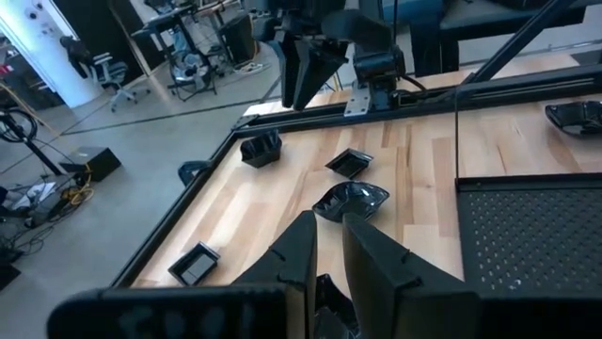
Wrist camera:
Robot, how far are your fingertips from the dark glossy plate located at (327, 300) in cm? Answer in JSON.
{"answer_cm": 26.3}
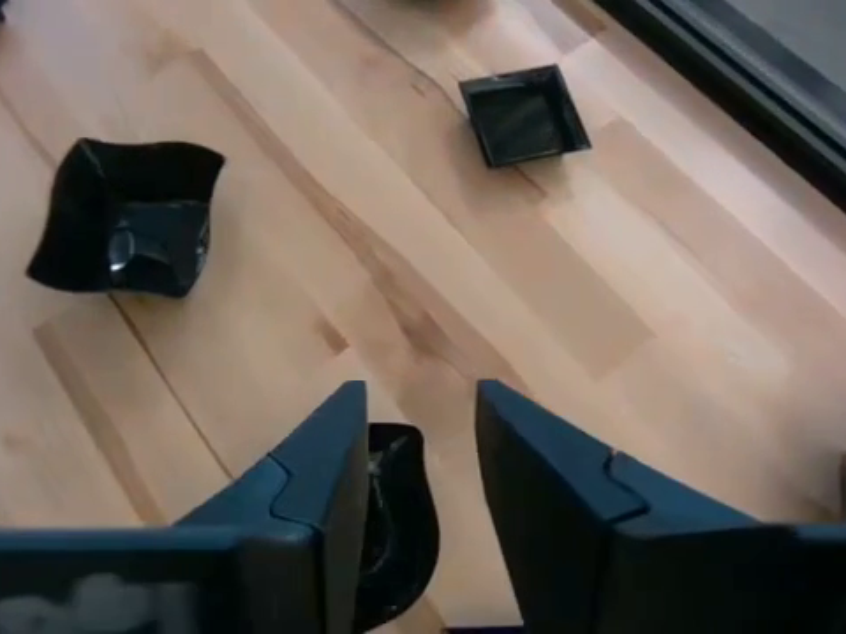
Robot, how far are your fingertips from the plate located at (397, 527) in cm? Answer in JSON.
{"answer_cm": 15.9}
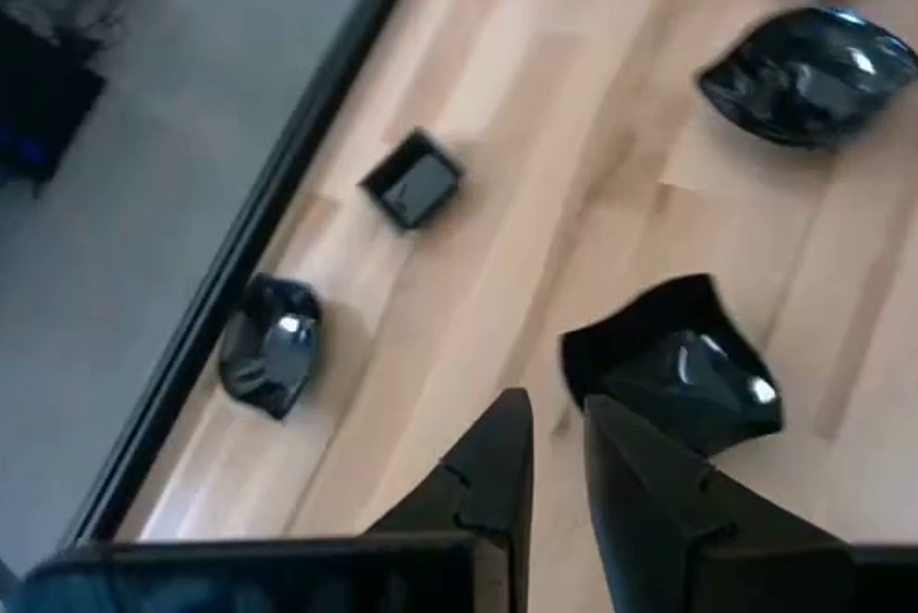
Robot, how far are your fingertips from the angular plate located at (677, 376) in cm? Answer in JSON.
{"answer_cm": 22.1}
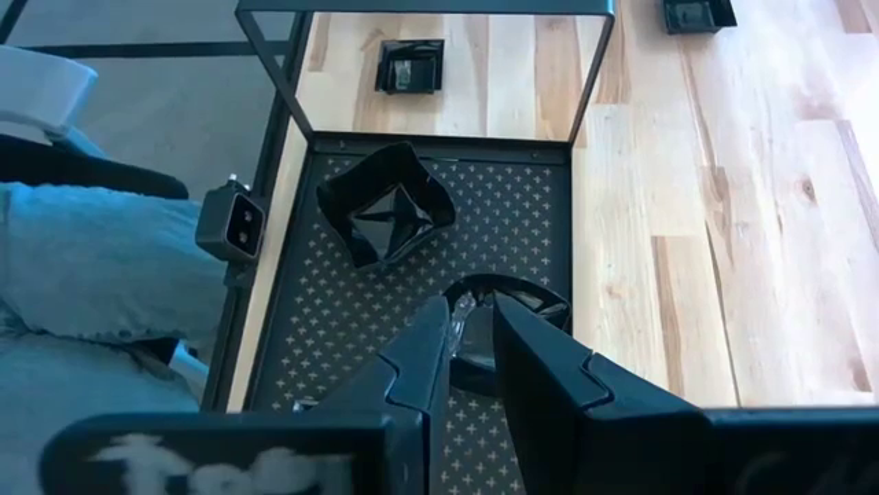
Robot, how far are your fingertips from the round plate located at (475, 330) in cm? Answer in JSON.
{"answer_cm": 20.9}
